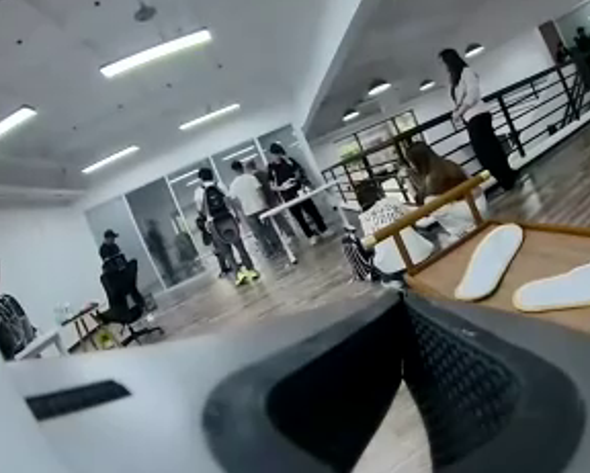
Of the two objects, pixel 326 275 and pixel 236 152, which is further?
pixel 236 152

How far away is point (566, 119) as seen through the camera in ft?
9.622

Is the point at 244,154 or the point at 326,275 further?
the point at 244,154

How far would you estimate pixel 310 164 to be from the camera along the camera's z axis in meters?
5.484

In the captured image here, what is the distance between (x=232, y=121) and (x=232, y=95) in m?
0.516

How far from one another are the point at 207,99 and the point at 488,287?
21.202 ft

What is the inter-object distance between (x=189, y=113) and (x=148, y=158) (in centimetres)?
116.3

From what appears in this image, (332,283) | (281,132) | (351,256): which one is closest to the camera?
(351,256)

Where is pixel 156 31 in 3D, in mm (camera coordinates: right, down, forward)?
(-2018, -2502, 3630)

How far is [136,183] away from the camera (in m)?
6.123

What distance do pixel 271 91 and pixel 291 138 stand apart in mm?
1003

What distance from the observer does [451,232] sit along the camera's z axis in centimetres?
230.2

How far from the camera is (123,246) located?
6.386 m

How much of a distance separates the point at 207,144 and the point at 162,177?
1087 millimetres

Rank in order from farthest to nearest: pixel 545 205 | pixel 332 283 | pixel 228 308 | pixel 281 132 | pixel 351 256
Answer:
pixel 281 132
pixel 228 308
pixel 332 283
pixel 351 256
pixel 545 205

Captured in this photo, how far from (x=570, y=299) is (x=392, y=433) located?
105.5 centimetres

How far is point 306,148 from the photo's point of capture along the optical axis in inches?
214.87

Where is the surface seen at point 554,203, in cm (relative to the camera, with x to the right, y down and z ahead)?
(190.3, -14.1, 179.6)

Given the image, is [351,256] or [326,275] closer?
[351,256]

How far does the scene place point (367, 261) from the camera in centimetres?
243.4

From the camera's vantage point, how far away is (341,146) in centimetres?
523.6

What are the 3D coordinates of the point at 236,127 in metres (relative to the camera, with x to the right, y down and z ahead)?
(-1.154, -1.946, 5.743)

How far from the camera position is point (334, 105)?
5.027 meters
